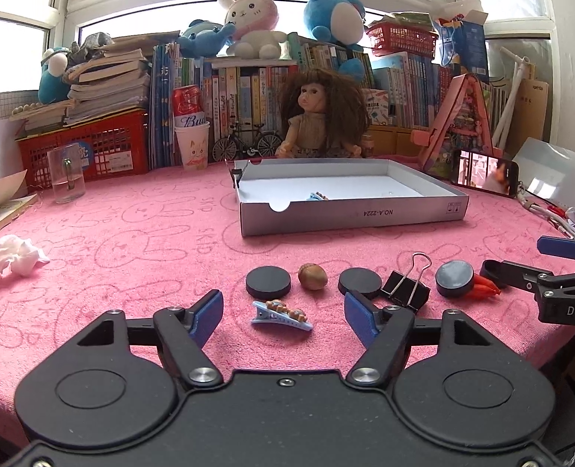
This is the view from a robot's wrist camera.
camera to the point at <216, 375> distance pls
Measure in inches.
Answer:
2.4 in.
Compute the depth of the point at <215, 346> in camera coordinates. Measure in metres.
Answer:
Depth: 0.152 m.
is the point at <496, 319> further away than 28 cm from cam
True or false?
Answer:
false
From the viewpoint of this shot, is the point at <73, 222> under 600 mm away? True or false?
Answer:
true
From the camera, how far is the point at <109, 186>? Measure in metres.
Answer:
Depth: 0.481 m.
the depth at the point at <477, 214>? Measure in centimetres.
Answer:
The point at <477, 214> sits about 35.4 cm away.
